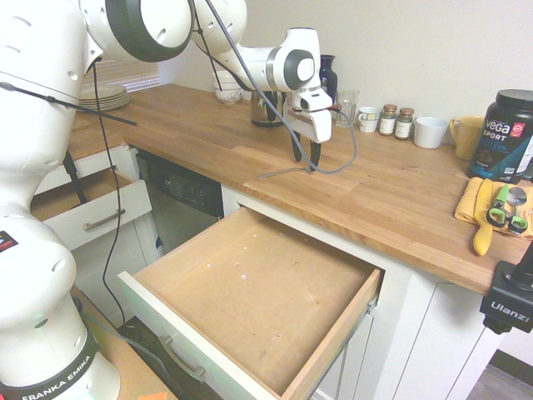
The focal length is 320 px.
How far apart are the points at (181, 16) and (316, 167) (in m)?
0.576
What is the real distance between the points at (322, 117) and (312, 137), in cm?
6.0
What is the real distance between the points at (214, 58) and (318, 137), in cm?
29.7
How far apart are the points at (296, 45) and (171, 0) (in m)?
0.407
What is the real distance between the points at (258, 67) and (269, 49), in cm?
4.6
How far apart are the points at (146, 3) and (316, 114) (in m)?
0.492
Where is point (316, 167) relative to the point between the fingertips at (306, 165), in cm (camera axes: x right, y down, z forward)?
2.0, 1.1, -4.3
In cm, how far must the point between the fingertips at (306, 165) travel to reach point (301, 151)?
5.0
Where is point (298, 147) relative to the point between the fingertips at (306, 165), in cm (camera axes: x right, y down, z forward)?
-2.3, -5.2, 1.1
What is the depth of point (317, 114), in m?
0.766
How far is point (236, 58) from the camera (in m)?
0.699
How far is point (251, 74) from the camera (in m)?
0.729
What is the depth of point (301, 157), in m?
0.952
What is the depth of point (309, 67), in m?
0.714
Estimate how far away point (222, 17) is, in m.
0.491
